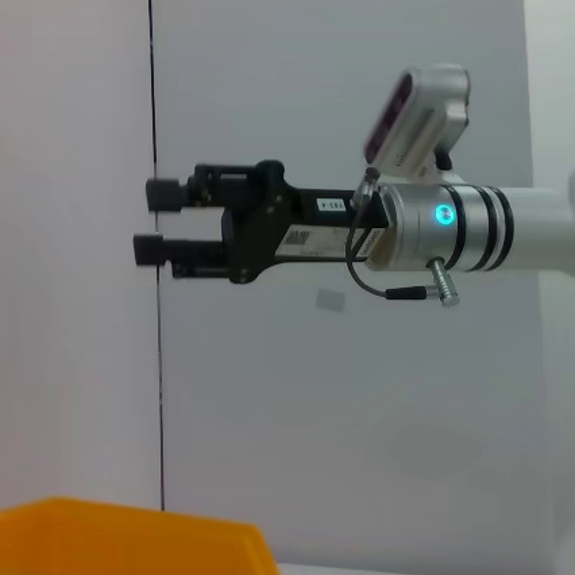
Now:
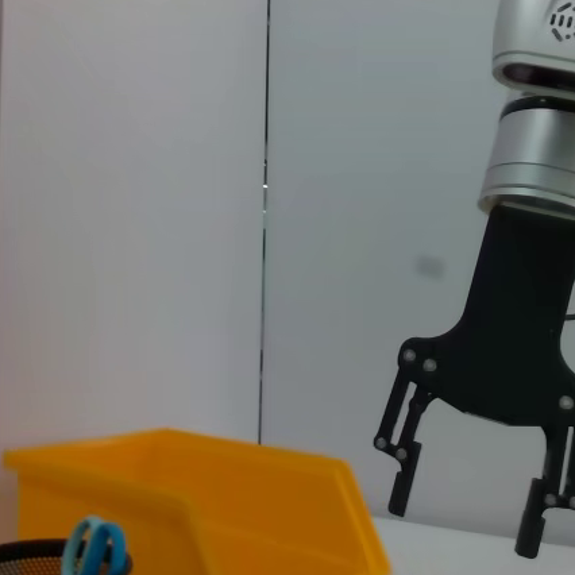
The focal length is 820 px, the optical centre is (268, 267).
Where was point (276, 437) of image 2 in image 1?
[176, 485]
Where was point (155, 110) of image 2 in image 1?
[33, 148]
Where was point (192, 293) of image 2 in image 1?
[81, 341]
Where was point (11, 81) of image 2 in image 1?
out of view
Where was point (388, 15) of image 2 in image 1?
[273, 46]
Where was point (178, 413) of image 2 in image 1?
[71, 471]
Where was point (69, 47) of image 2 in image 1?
out of view
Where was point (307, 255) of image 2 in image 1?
[202, 292]
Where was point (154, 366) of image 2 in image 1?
[42, 423]
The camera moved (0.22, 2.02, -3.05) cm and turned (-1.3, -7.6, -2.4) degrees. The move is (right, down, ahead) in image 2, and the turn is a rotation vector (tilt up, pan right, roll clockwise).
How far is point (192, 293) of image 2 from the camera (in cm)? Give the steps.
In image 1: (81, 341)
Lens distortion: small
Without the rotation = (81, 341) rotated by (1.3, 7.6, 2.4) degrees = (190, 315)
Shift in y = 315 - 293 = 22 px
Pixels from centre = 315 - 267 = 48 px
Depth = (focal length * move down - pixels from centre * move ahead) / shift = (820 * 2.02 - 48 * (-3.05)) / 22 = (1656.4 - (-146.4)) / 22 = 1802.8 / 22 = 81.9 cm
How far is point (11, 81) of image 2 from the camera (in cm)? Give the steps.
In image 1: out of view, so can't triangulate
Estimated depth: about 61.9 cm
